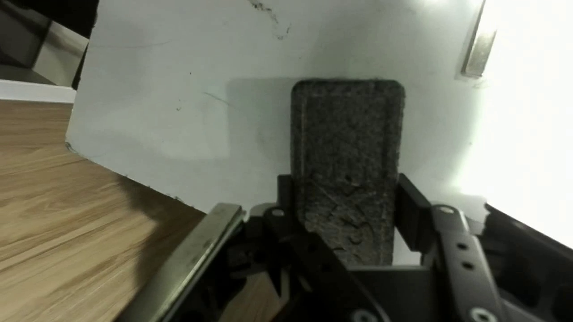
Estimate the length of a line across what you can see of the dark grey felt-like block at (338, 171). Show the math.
Real span ≈ 4.7 cm
Edges: (291, 171), (397, 173)
Span in pixels = √((397 - 291)² + (173 - 171)²) = 106 px
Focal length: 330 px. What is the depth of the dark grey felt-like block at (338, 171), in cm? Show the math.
Distance from the camera = focal length × real span / span in pixels = 330 × 4.7 / 106 = 14.6 cm
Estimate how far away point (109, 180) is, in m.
0.723
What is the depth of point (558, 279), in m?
0.095
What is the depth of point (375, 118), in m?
0.140
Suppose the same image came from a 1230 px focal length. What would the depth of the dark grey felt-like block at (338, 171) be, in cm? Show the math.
Distance from the camera = focal length × real span / span in pixels = 1230 × 4.7 / 106 = 54.5 cm
